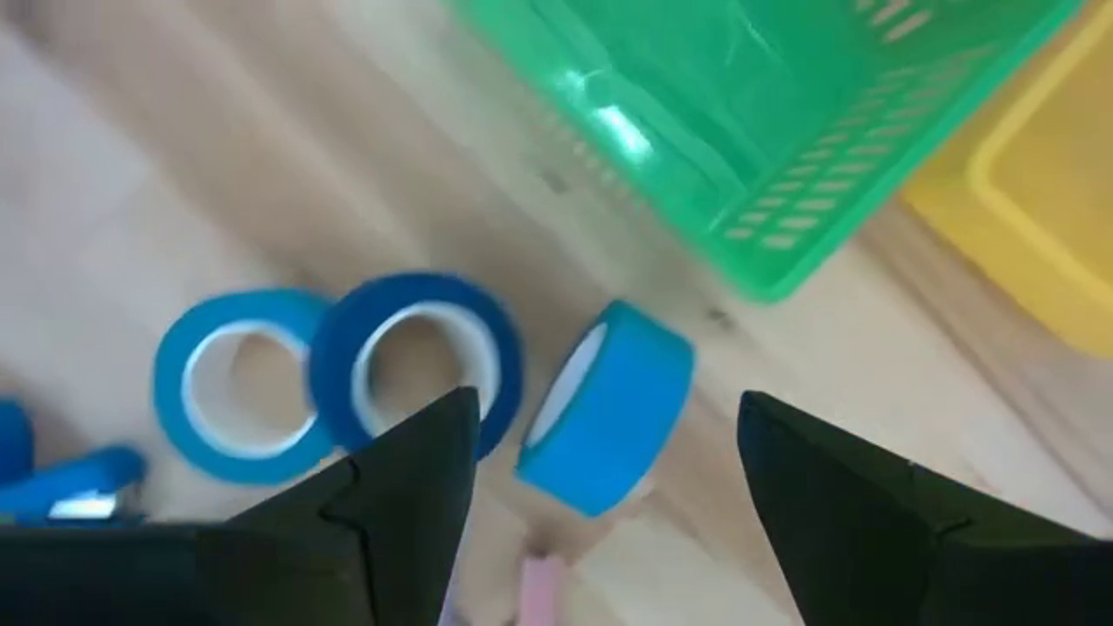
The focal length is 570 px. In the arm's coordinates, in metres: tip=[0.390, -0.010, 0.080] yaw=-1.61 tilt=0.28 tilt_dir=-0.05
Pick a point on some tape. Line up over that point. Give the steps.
Tape: at (609, 414)
Going straight down, the gripper lands at: (599, 379)
Gap right in the picture ~ 0.002 m
Gap up in the picture ~ -0.009 m
Picture right, in the arm's axes = (cos(yaw), sin(yaw)) = (cos(-1.61), sin(-1.61)) = (-0.039, -0.999)
Picture up, in the arm's axes = (-sin(yaw), cos(yaw)) = (0.999, -0.039)
Move = gap right * picture right + gap up * picture up = 0.002 * (-0.039, -0.999) + (-0.009) * (0.999, -0.039) = (-0.009, -0.002) m
Target = tip + move = (0.390, -0.010) + (-0.009, -0.002) = (0.381, -0.012) m
Distance to move = sqrt((-0.009)**2 + (-0.002)**2) = 0.009 m
Lined up already (within 0.02 m)? 0.009 < 0.02, so yes
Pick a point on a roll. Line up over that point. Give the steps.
Roll: at (395, 298)
Going straight down, the gripper lands at: (599, 379)
Gap right in the picture ~ -0.057 m
Gap up in the picture ~ 0.020 m
Picture right, in the arm's axes = (cos(yaw), sin(yaw)) = (cos(-1.61), sin(-1.61)) = (-0.039, -0.999)
Picture up, in the arm's axes = (-sin(yaw), cos(yaw)) = (0.999, -0.039)
Move = gap right * picture right + gap up * picture up = -0.057 * (-0.039, -0.999) + 0.020 * (0.999, -0.039) = (0.022, 0.056) m
Target = tip + move = (0.390, -0.010) + (0.022, 0.056) = (0.412, 0.046) m
Distance to move = sqrt(0.022**2 + 0.056**2) = 0.060 m
Lined up already (within 0.02 m)? 0.060 >= 0.02, so no
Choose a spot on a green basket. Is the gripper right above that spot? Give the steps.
Green basket: at (762, 106)
Going straight down, the gripper lands at: (599, 379)
Gap right in the picture ~ 0.060 m
Gap up in the picture ~ 0.084 m
Picture right, in the arm's axes = (cos(yaw), sin(yaw)) = (cos(-1.61), sin(-1.61)) = (-0.039, -0.999)
Picture up, in the arm's axes = (-sin(yaw), cos(yaw)) = (0.999, -0.039)
Move = gap right * picture right + gap up * picture up = 0.060 * (-0.039, -0.999) + 0.084 * (0.999, -0.039) = (0.082, -0.063) m
Target = tip + move = (0.390, -0.010) + (0.082, -0.063) = (0.472, -0.073) m
Distance to move = sqrt(0.082**2 + (-0.063)**2) = 0.103 m
Lined up (within 0.02 m)? 0.103 >= 0.02, so no
